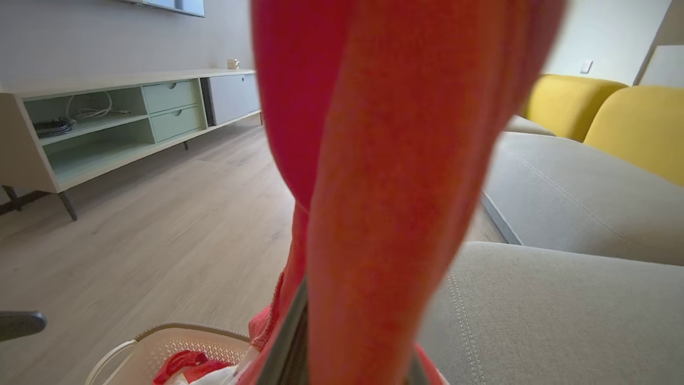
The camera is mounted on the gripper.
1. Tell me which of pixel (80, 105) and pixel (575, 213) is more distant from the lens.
pixel (80, 105)
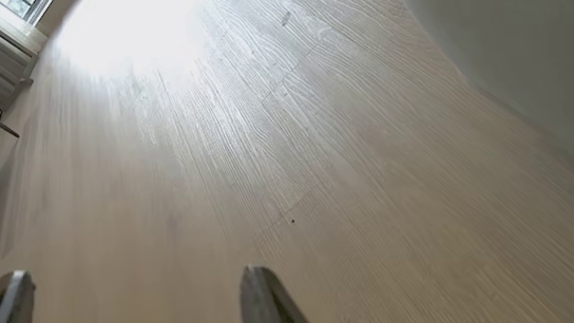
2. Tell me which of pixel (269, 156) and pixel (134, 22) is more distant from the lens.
pixel (134, 22)
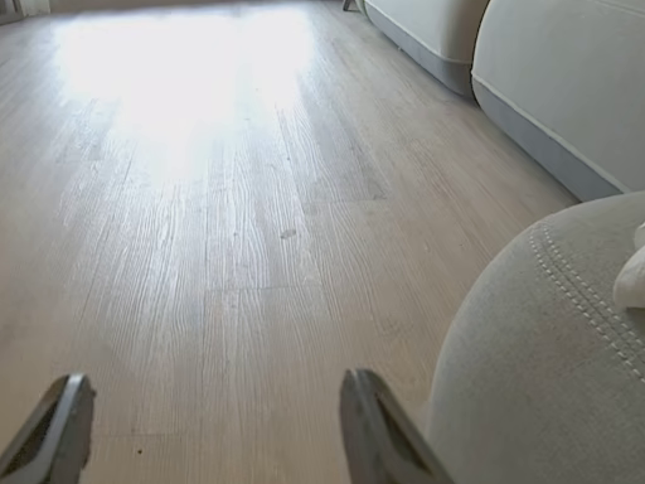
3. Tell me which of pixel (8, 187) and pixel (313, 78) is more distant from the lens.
pixel (313, 78)
